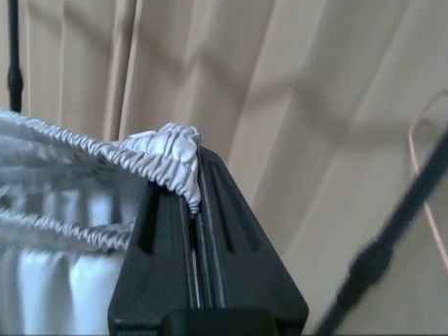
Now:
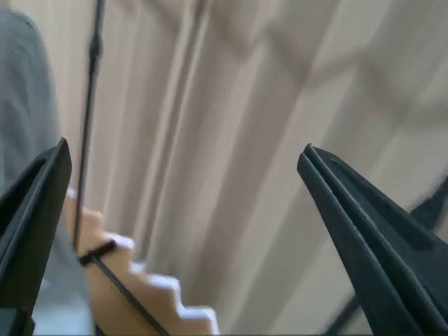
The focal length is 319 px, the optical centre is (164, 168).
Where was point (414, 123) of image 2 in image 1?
[352, 144]
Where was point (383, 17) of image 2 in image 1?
[312, 41]
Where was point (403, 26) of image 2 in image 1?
[332, 50]
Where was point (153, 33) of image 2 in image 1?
[84, 56]
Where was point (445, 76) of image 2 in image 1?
[376, 98]
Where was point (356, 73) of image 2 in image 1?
[292, 98]
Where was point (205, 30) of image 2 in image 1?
[137, 54]
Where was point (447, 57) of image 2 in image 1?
[375, 80]
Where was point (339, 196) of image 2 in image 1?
on the gripper
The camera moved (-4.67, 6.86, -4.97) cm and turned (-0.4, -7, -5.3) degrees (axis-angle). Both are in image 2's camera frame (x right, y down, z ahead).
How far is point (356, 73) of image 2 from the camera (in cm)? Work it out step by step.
In image 1: (292, 98)
Lens distortion: small
Corrected for the turn = (292, 98) rotated by (0.4, 7, 5.3) degrees = (347, 106)
Shift in y = 106 - 73 = 33 px
Pixels from centre = 106 - 168 = -62 px
Depth = (focal length · move down - pixels from centre · move ahead) / shift = (319 · 6.86 - (-62) · (-4.97)) / 33 = (2188.34 - 308.14) / 33 = 1880.2 / 33 = 57.0 cm
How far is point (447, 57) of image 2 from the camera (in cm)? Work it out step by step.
In image 1: (375, 80)
Lens distortion: small
Corrected for the turn = (375, 80) rotated by (0.4, 7, 5.3) degrees = (445, 93)
Shift in y = 93 - 57 = 36 px
Pixels from centre = 93 - 168 = -75 px
Depth = (focal length · move down - pixels from centre · move ahead) / shift = (319 · 6.86 - (-75) · (-4.97)) / 36 = (2188.34 - 372.75) / 36 = 1815.59 / 36 = 50.4 cm
